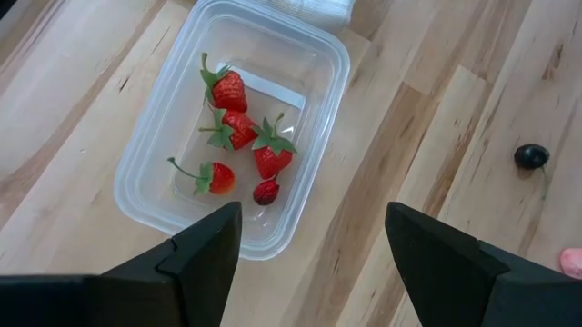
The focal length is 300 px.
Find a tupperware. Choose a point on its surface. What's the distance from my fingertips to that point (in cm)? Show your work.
Where the fingertips would meet: pixel (320, 217), depth ≈ 11.0 cm
Tupperware: pixel (289, 59), depth ≈ 27.1 cm
Ahead = object depth - fingertip depth = 27.1 - 11.0 = 16.1 cm
Right of the fingertips ≈ -1.3 cm
Down from the fingertips ≈ -11.7 cm
Straight-line distance = √(ahead² + right² + down²) = √(16.1² + (-1.3)² + (-11.7)²) = 19.9 cm
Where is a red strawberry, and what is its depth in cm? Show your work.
Location: (225, 84)
Edges: (207, 86), (241, 78)
Size in the image = √((241 - 207)² + (86 - 78)²) = 35 px
Actual size ≈ 2.7 cm
Depth = focal length · actual size / size in the image = 300 · 2.7 / 35 = 23.1 cm
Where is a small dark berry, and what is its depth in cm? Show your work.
Location: (532, 154)
Edges: (531, 144), (531, 169)
Size in the image = 169 - 144 = 25 px
Actual size ≈ 2.3 cm
Depth = focal length · actual size / size in the image = 300 · 2.3 / 25 = 27.6 cm
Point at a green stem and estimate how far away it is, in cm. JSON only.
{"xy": [170, 159], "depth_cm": 23.9}
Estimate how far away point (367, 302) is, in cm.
25.4
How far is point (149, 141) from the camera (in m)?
0.201
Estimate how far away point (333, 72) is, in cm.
22.7
